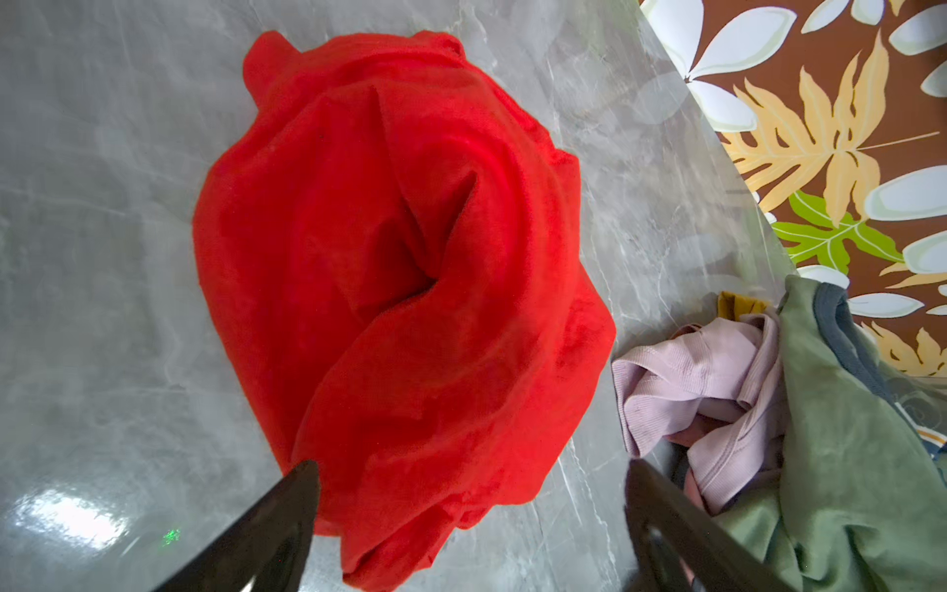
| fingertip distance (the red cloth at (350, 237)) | 3.7 inches |
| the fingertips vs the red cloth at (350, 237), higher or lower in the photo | lower |
